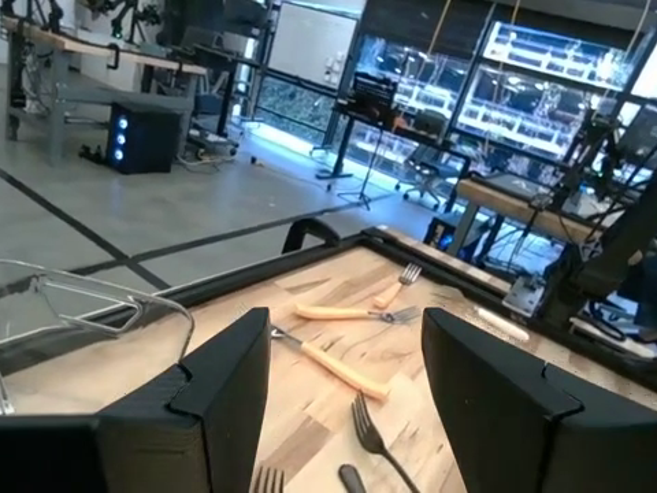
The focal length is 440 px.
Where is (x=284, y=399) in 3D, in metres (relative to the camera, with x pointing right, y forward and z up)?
(-0.044, 0.424, -0.147)

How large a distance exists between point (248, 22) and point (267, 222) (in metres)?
1.74

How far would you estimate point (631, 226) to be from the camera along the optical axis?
0.62 m

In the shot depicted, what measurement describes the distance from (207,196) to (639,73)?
3697 mm

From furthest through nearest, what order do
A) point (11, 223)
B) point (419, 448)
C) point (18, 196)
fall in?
point (18, 196) > point (11, 223) > point (419, 448)

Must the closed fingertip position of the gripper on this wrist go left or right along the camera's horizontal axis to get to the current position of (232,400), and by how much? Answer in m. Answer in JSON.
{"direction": "left", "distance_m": 0.020}

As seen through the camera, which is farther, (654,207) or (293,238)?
(293,238)

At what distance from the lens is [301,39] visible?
16.171 feet

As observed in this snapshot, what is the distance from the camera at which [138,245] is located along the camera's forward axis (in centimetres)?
232.4

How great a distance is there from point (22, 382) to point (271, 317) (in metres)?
0.27

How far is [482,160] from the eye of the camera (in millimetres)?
4363

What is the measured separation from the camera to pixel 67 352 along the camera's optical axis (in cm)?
38.6

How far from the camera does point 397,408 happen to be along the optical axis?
46.3cm

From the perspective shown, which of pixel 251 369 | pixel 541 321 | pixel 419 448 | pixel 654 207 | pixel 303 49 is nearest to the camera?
pixel 251 369

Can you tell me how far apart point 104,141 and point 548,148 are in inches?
152.64

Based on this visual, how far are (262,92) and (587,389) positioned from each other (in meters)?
5.53

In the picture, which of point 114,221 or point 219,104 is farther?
point 219,104

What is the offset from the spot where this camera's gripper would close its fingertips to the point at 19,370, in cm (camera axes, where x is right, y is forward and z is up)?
(-26.0, 24.0, -8.2)

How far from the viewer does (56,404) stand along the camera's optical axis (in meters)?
0.34

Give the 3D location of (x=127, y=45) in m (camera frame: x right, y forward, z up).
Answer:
(-1.474, 3.169, 1.471)

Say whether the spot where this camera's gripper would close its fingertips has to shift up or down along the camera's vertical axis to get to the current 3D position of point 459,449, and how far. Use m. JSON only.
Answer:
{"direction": "down", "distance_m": 0.020}

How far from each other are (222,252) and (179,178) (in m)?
1.25

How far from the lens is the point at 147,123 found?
10.494 feet

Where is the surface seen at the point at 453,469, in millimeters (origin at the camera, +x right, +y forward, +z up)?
(115, 410, -205)

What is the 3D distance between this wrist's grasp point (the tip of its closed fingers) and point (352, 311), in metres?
0.51

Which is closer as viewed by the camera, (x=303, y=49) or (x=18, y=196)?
(x=18, y=196)

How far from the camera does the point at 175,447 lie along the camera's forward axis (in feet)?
0.16
